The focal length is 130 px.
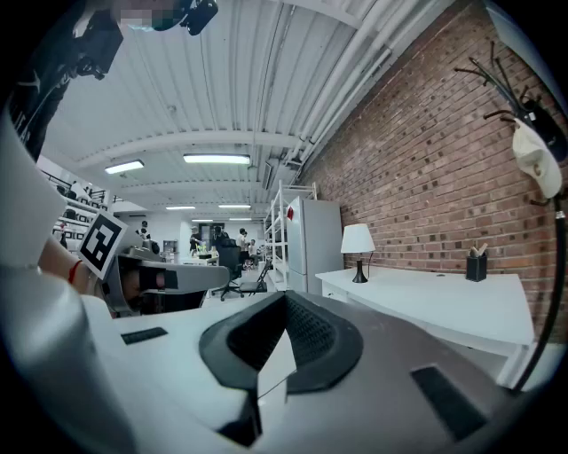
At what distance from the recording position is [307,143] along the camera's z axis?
77.58 inches

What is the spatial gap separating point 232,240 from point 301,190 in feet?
6.30

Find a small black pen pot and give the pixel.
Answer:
(476,263)

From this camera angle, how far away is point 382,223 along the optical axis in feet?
3.45

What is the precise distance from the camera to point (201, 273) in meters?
0.12

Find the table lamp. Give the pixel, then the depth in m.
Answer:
(358,245), 0.719 m

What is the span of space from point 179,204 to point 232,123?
3.95 meters

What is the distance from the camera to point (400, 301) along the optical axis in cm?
40.0

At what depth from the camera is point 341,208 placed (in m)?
1.65

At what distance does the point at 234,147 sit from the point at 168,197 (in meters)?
3.79

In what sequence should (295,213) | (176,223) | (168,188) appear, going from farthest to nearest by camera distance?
(176,223), (168,188), (295,213)

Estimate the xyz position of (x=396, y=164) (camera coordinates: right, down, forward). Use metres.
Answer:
(0.921, -0.514, 0.865)

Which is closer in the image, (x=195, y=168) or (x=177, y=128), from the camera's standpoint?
(x=177, y=128)

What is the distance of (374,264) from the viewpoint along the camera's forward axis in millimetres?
1134

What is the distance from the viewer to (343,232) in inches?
63.36

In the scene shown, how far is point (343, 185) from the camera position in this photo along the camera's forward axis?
159.8cm

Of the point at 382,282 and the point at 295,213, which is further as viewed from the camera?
the point at 295,213

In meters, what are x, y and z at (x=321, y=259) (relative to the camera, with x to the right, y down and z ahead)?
(0.400, 0.367, 1.422)

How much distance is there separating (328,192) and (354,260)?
1.05 metres
